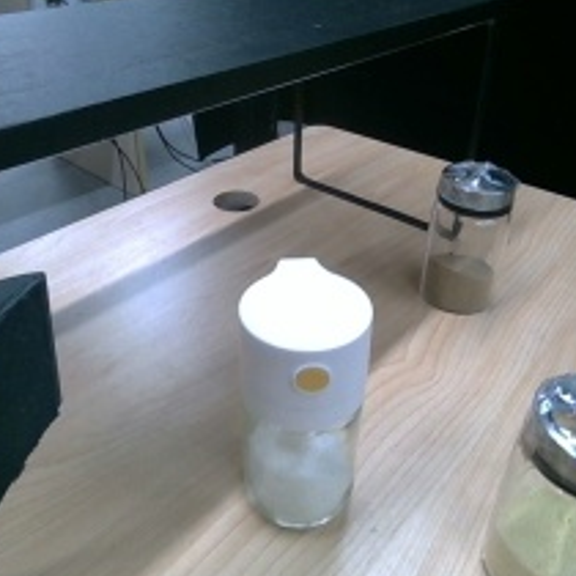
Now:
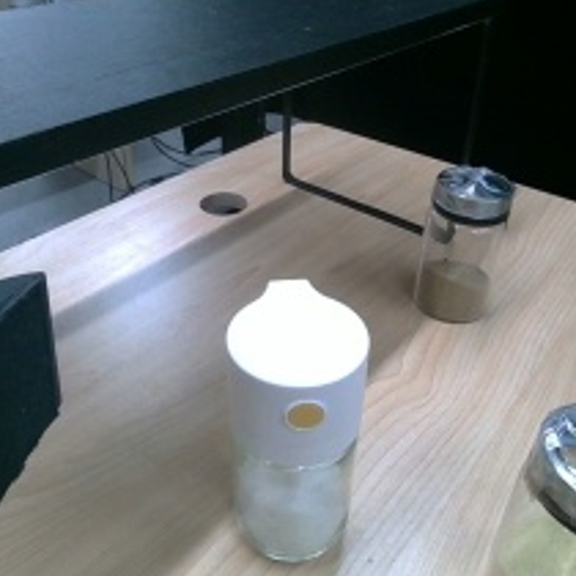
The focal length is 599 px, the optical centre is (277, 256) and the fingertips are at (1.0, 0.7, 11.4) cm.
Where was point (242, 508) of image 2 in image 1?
[252, 477]
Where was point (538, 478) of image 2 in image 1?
[531, 441]
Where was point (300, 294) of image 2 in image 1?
[309, 272]
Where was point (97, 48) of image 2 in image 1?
[118, 40]
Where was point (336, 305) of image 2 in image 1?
[342, 281]
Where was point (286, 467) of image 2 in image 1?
[295, 433]
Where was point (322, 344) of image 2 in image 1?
[329, 312]
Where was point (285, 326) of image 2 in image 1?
[295, 298]
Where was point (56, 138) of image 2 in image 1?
[87, 116]
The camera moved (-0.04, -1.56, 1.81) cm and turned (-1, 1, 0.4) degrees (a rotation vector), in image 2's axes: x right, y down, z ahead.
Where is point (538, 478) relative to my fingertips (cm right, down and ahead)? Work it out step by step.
Match in image 1: (531, 441)
Lens distortion: small
Without the rotation = (531, 441) rotated by (1, -1, -0.4) degrees = (519, 427)
Shift in y = 427 − 478 = -51 px
Pixels from centre = 427 − 256 = 171 px
Depth = (focal length × move down − pixels from centre × move ahead) / shift = (599 × (-1.56) − 171 × 1.81) / (-51) = (-934.44 − 309.51) / (-51) = -1243.95 / (-51) = 24.4 cm
Right of the camera = (x − centre x) × depth / focal length = (538 − 277) × 24.4 / 599 = 10.6 cm
Down from the camera = (y − centre y) × depth / focal length = (478 − 256) × 24.4 / 599 = 9.0 cm
Offset = (right, down, depth) − fingertips = (10.6, 9.0, 24.4) − (1.0, 0.7, 11.4) = (9.6, 8.3, 13.0) cm
Between the fingers? no
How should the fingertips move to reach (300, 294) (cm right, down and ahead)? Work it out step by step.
Match in image 1: (309, 272)
Lens distortion: small
Without the rotation = (309, 272) rotated by (1, -1, -0.4) degrees = (299, 261)
Shift in y = 261 − 294 = -33 px
Pixels from centre = 261 − 256 = 5 px
Depth = (focal length × move down − pixels from centre × move ahead) / shift = (599 × (-1.56) − 5 × 1.81) / (-33) = (-934.44 − 9.05) / (-33) = -943.49 / (-33) = 28.6 cm
Right of the camera = (x − centre x) × depth / focal length = (300 − 277) × 28.6 / 599 = 1.1 cm
Down from the camera = (y − centre y) × depth / focal length = (294 − 256) × 28.6 / 599 = 1.8 cm
Offset = (right, down, depth) − fingertips = (1.1, 1.8, 28.6) − (1.0, 0.7, 11.4) = (0.1, 1.1, 17.2) cm
Between the fingers? no
